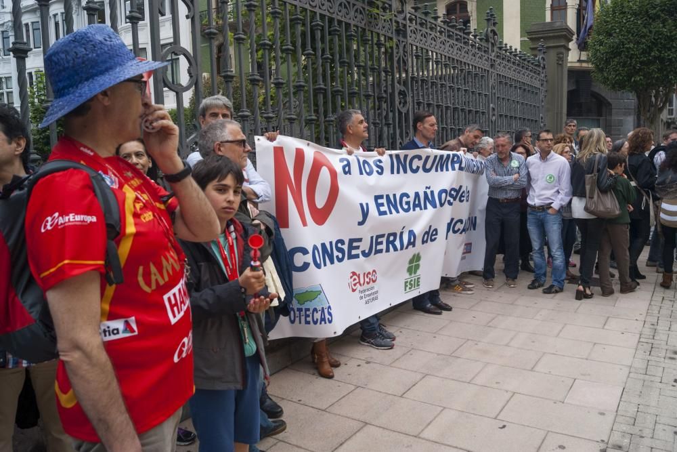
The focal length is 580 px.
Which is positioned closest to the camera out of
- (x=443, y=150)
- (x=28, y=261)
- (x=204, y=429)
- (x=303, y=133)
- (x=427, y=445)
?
(x=28, y=261)

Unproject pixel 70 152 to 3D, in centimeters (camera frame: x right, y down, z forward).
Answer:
(-76, -21, 163)

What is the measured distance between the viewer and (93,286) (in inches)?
59.1

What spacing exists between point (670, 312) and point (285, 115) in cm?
467

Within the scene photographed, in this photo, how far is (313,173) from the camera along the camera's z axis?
471cm

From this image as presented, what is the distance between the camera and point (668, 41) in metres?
16.7

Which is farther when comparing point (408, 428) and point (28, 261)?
point (408, 428)

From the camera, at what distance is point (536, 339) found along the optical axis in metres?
5.45

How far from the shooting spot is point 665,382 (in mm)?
4402

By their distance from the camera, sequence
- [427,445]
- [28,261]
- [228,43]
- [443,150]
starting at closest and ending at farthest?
[28,261] < [427,445] < [228,43] < [443,150]

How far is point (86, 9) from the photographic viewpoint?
3.43m

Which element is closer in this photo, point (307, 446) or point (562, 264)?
point (307, 446)

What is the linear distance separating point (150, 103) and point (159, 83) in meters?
1.94

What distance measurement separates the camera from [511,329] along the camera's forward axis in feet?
18.9

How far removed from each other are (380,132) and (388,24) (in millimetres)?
1203

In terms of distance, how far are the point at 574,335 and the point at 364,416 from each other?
8.65ft

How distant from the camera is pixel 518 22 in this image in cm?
2736

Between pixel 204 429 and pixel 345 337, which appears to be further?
pixel 345 337

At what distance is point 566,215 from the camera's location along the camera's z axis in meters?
7.71

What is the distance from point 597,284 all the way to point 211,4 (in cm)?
596

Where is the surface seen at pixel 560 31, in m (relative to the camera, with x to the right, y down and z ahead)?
(5.08, -4.45, 13.23)

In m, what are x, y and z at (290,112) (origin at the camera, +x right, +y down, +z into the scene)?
(-0.41, -0.97, 4.97)

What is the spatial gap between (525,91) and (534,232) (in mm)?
5165
